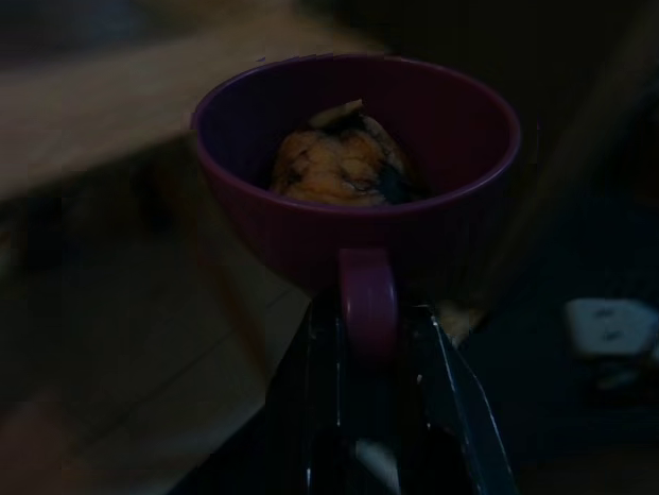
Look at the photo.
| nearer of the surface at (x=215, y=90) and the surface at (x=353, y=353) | surface at (x=353, y=353) |
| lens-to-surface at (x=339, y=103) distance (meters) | 0.172 |
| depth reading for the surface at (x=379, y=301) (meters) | 0.086 |
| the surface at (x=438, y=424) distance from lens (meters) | 0.066 |
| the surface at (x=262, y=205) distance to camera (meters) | 0.097 |
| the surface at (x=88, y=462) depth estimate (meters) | 0.823 |
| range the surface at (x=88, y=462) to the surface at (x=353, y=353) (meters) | 0.957 |
